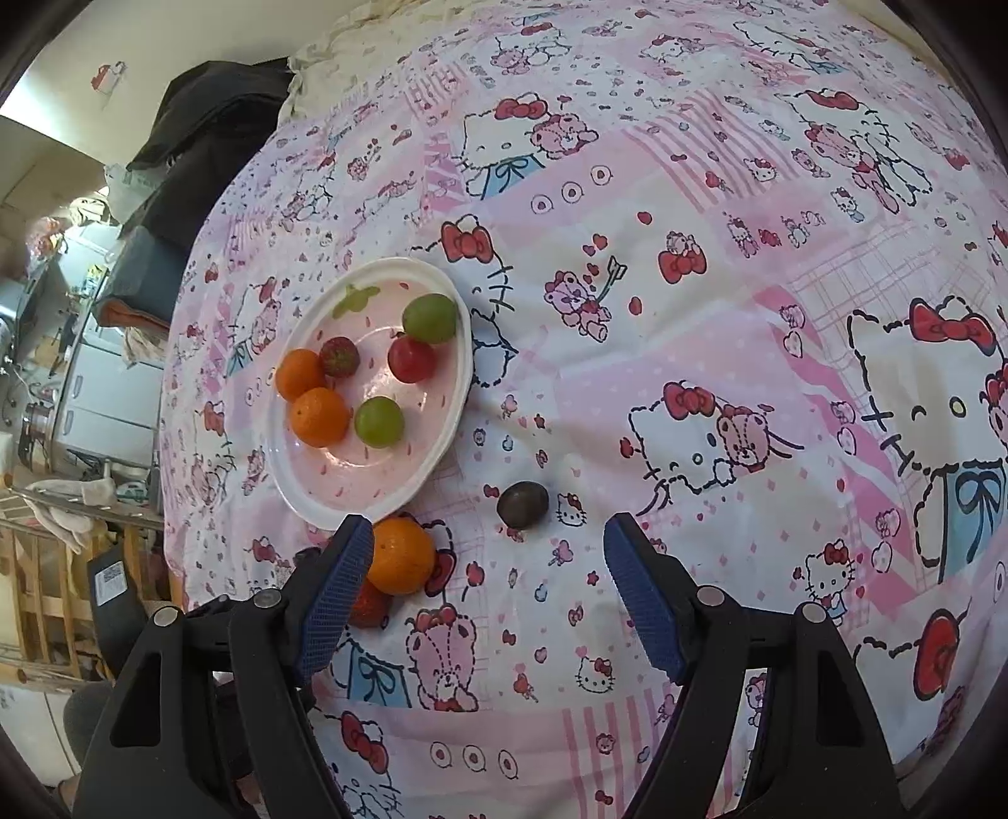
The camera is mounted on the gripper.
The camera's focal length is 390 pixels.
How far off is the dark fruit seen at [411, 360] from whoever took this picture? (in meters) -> 0.238 m, roughly.
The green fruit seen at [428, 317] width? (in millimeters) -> Looks like 33 mm.
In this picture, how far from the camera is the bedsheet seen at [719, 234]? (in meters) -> Looks like 0.158 m.
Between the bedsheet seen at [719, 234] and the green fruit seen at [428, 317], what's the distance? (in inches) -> roughly 6.7 in
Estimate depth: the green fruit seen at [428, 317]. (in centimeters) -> About 22.0 cm from the camera.
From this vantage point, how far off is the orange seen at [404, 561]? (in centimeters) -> 19.1 cm, roughly.
